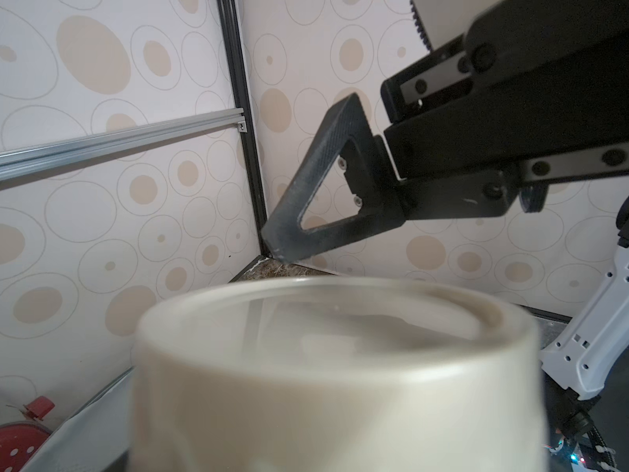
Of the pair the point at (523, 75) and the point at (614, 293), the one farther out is the point at (614, 293).
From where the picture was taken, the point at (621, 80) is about 66 mm away.
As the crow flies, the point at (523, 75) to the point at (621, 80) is 24 mm.
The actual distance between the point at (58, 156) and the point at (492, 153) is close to 589 mm.
